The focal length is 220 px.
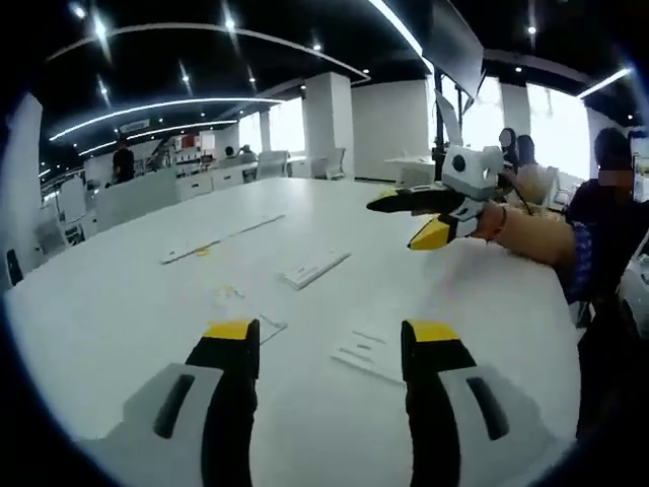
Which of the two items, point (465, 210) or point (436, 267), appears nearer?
point (465, 210)

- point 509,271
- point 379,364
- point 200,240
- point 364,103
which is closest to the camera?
point 379,364

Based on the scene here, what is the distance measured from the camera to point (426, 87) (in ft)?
10.281

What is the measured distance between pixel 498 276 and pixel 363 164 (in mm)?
4660

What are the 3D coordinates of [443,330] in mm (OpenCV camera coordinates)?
(57, 46, 91)

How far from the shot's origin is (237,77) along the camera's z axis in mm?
3249

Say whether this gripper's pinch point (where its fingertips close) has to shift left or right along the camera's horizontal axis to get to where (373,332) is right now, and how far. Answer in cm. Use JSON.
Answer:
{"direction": "right", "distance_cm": 4.2}

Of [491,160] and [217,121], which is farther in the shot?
[217,121]

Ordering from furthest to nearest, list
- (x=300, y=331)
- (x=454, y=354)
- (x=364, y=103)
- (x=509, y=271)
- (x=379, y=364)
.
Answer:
(x=364, y=103) > (x=509, y=271) > (x=300, y=331) > (x=379, y=364) > (x=454, y=354)

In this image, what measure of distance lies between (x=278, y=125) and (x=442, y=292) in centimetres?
616.1

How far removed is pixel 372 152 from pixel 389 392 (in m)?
4.719

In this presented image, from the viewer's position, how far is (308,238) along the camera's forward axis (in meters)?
0.401

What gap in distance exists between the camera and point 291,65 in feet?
10.319

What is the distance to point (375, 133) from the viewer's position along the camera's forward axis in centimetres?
413.5

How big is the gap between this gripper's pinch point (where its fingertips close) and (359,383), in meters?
0.064

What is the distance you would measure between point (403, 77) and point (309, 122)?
7.342ft

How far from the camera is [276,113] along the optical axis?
16.817 ft

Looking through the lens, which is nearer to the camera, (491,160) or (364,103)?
(491,160)

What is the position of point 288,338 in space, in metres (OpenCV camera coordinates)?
(-0.039, 0.091, 0.181)

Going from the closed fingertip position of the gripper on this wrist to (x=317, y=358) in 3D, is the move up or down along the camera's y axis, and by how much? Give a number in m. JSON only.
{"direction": "down", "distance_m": 0.049}

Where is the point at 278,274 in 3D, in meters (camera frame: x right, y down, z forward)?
(-0.072, 0.048, 0.288)

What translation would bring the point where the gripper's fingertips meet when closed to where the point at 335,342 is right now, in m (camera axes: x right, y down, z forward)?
(0.007, 0.041, 0.051)

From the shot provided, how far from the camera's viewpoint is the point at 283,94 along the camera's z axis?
14.724 ft

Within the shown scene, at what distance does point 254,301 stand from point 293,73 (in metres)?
4.893

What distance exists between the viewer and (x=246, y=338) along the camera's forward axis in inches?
3.43

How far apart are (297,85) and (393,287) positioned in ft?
17.432

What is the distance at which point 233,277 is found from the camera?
282 mm
